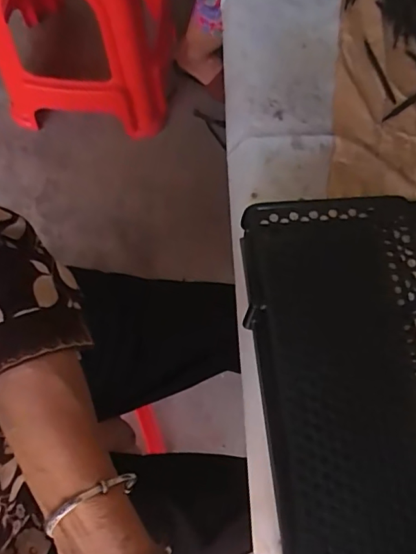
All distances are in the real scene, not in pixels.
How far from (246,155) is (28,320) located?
12.77 inches

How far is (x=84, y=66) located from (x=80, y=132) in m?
0.359

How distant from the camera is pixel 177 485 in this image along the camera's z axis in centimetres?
52.1

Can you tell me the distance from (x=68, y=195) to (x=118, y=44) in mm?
377

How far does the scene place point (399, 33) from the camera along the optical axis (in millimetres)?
602

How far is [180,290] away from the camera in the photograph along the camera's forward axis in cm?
60.8

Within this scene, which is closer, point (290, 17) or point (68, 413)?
point (68, 413)

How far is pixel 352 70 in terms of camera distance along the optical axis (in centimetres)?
58.7

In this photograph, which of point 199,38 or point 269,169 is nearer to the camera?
point 269,169

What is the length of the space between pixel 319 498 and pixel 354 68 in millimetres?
482

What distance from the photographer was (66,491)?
0.272m

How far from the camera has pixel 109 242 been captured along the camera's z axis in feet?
3.965

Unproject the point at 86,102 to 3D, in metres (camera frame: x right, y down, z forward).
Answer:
(-0.279, -0.392, 1.169)

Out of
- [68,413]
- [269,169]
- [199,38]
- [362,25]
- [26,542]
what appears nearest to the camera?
[68,413]

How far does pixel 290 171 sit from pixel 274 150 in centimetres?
3.1

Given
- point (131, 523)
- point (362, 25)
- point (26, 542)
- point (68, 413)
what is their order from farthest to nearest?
point (362, 25), point (26, 542), point (68, 413), point (131, 523)

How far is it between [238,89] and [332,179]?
15.4 cm

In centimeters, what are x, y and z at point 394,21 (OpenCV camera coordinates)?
(22.0, -29.6, 60.5)

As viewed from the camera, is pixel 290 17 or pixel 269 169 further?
pixel 290 17

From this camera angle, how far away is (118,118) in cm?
119.1

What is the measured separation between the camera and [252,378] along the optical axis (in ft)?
1.510

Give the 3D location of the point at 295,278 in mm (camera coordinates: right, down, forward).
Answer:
(83, 4, 457)

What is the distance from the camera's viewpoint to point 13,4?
1397 mm
